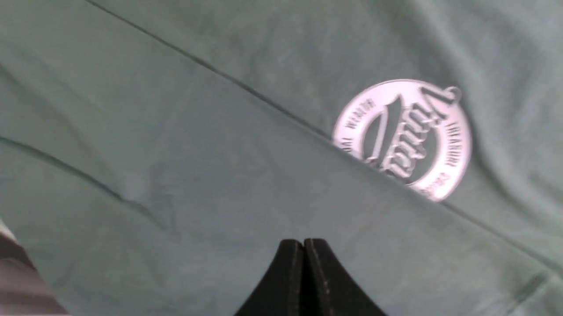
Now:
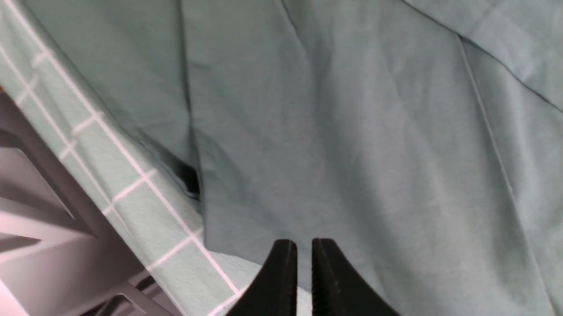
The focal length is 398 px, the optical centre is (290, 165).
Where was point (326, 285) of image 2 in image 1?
on the gripper
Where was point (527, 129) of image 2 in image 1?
[445, 29]
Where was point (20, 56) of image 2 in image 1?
out of view
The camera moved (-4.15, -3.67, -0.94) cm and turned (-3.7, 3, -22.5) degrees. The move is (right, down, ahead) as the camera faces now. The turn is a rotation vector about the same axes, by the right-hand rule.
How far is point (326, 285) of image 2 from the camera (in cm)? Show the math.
Match in image 1: it moves with the camera, so can't triangulate
Estimated depth ≈ 8.8 cm
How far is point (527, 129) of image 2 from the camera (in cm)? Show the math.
Match in image 1: (445, 29)
Lens distortion: small
Without the rotation = (445, 29) rotated by (3.7, -3, 22.5) degrees = (469, 70)
Parallax in y = 70 - 129 = -59 px
Pixels from centre = 70 - 165 = -95 px
Depth = (focal length * move down - pixels from centre * move ahead) / parallax = (398 * (-3.67) - (-95) * (-0.94)) / (-59) = (-1460.66 - 89.3) / (-59) = -1549.96 / (-59) = 26.3 cm
